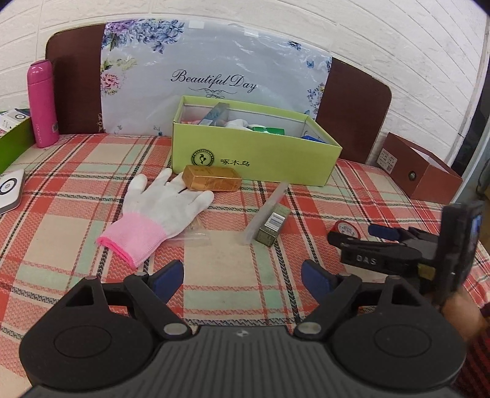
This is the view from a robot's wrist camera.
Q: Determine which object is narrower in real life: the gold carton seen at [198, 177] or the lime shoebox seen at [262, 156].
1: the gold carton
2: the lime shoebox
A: 1: the gold carton
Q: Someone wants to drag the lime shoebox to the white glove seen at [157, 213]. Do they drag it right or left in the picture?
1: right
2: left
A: 2: left
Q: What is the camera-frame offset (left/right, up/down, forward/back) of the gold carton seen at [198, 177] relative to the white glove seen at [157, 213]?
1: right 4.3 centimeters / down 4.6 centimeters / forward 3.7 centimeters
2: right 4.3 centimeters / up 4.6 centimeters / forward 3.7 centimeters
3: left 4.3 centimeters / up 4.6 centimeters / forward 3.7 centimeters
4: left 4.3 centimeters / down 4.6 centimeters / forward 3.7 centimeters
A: 2: right 4.3 centimeters / up 4.6 centimeters / forward 3.7 centimeters
